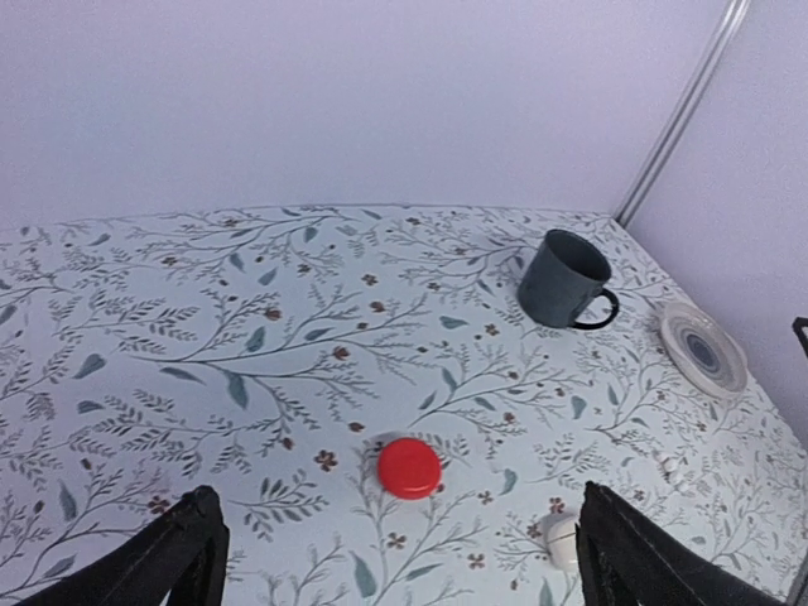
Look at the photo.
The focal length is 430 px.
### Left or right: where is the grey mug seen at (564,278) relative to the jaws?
right

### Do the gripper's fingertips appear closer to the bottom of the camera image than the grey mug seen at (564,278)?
yes

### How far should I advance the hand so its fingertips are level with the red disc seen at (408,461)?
15.9 centimeters

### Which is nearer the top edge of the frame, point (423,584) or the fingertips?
the fingertips

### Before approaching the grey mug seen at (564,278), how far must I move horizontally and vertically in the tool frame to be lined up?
right: 17.5 centimeters and down: 8.3 centimeters

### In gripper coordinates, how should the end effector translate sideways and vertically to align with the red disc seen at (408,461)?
right: 0.5 centimeters and down: 15.2 centimeters

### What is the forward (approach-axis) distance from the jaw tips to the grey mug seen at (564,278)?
34.3 centimeters

